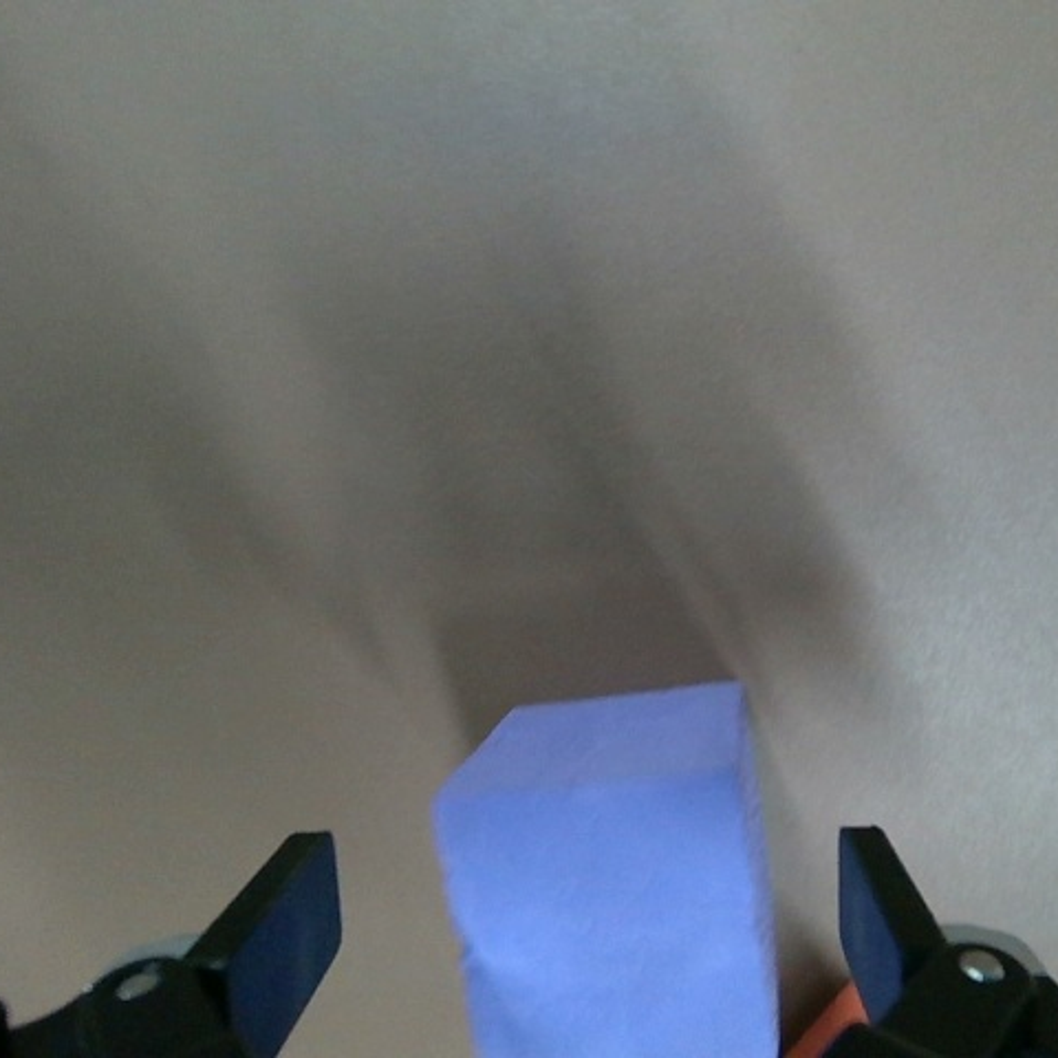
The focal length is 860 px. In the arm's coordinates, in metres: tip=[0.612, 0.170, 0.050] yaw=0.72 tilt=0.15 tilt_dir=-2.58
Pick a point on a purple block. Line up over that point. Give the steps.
Purple block: pixel (609, 871)
Where the gripper would land: (590, 843)
Offset right in the image ≈ 0.006 m
Offset up in the image ≈ -0.001 m
Image right, in the arm's axes = (cos(yaw), sin(yaw)) = (cos(0.72), sin(0.72)) = (0.752, 0.659)
Image up, in the arm's axes = (-sin(yaw), cos(yaw)) = (-0.659, 0.752)
Move = offset right · image right + offset up · image up = 0.006 · (0.752, 0.659) + (-0.001) · (-0.659, 0.752) = (0.005, 0.003) m
Target = tip + move = (0.612, 0.170) + (0.005, 0.003) = (0.617, 0.173) m
Distance to move = √(0.005² + 0.003²) = 0.006 m
Lined up already (within 0.02 m)? 0.006 < 0.02, so yes
